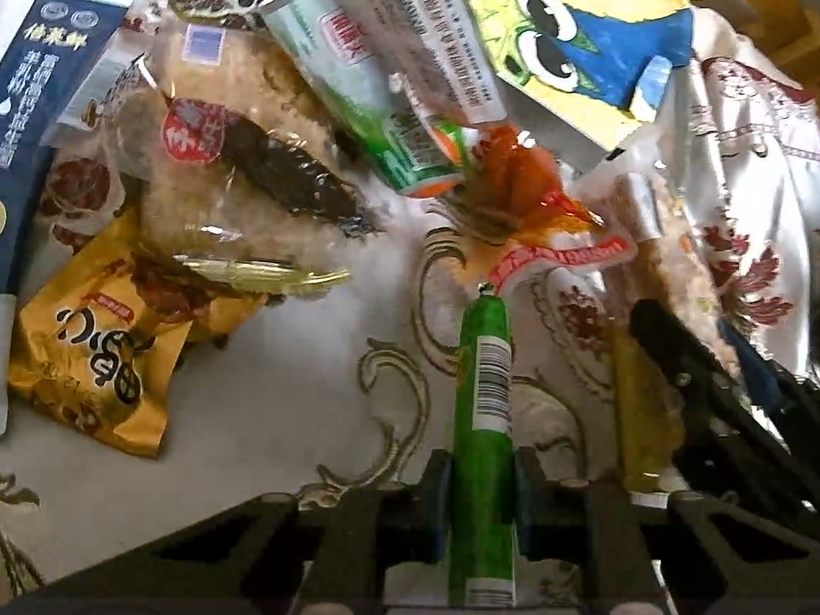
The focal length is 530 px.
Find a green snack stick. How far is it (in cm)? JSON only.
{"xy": [480, 578], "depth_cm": 12.0}
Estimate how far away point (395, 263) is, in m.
0.213
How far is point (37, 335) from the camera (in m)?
0.112
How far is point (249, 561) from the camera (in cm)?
6.9
